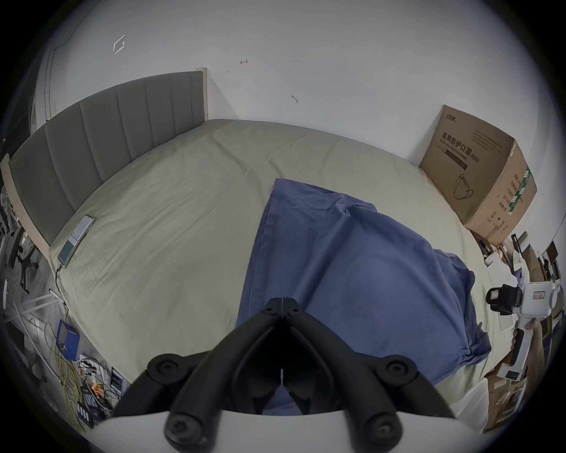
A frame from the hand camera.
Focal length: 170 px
Input: What depth would a depth sensor at the camera report for pixel (150, 311)? Report lengths in inches. Digits only.
Output: 6.9
Input: distance from pixel (322, 239) to pixel (150, 311)? Report lengths in inches. Digits only.
Output: 12.4
Input: How far is pixel (425, 215) from where the picture was taken? Report lengths in inches. Digits only.
Output: 17.0
Input: Which object has the greater depth, pixel (212, 104) or pixel (281, 144)?
Output: pixel (212, 104)
